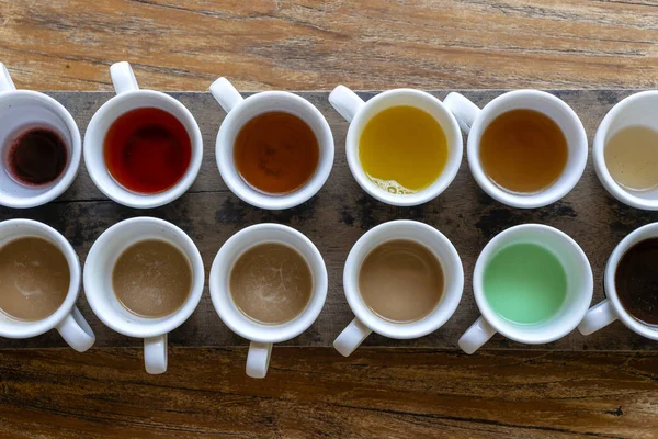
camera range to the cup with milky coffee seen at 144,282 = 52.1 centimeters
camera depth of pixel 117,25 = 58.0 centimeters
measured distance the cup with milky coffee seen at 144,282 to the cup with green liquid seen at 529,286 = 21.4 centimeters
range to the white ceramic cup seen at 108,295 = 51.0 centimeters
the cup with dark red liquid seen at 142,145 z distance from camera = 52.7 centimeters
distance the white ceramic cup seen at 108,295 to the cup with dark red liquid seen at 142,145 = 8.6 centimeters
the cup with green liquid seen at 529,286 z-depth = 51.9 centimeters
